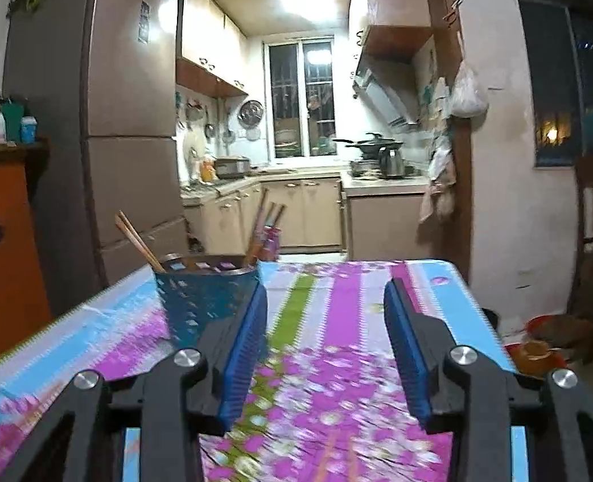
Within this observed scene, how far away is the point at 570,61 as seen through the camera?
1285 millimetres

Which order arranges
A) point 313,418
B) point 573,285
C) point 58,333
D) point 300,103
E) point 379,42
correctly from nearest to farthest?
point 313,418, point 58,333, point 573,285, point 379,42, point 300,103

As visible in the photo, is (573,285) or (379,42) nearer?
(573,285)

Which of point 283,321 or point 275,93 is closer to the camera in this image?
point 283,321

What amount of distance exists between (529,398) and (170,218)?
148.4 cm

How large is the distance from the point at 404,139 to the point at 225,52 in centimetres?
173.6

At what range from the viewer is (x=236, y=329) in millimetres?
92

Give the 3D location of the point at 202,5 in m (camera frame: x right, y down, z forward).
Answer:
(-0.750, -1.732, 2.125)

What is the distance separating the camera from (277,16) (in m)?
2.87

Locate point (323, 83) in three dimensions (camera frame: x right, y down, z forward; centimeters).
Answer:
(27.6, -170.4, 352.7)

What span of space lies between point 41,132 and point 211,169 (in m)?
2.23

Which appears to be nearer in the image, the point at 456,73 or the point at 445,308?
the point at 445,308

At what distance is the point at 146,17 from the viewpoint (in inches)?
42.61

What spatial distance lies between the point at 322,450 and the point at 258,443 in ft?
0.22

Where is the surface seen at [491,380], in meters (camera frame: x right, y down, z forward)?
(0.044, 0.034, 0.067)

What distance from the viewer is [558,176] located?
54.72 inches

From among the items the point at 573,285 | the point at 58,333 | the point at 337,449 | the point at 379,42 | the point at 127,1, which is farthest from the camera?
the point at 379,42

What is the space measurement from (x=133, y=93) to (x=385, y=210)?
4.417ft

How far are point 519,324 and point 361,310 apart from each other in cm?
152.1

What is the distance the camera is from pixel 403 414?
0.34 meters

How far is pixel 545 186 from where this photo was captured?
4.625ft

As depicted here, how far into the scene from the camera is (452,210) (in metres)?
1.56

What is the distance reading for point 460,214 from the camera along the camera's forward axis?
1549 mm
